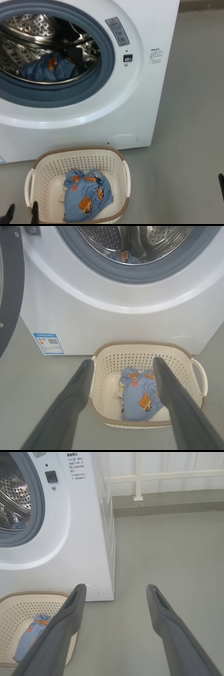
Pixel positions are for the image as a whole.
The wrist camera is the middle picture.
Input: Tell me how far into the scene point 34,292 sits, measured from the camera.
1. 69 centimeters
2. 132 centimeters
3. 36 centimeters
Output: 3
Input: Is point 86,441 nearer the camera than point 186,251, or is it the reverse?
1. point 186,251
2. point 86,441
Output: 1
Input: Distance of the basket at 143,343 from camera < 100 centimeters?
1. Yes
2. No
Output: 1
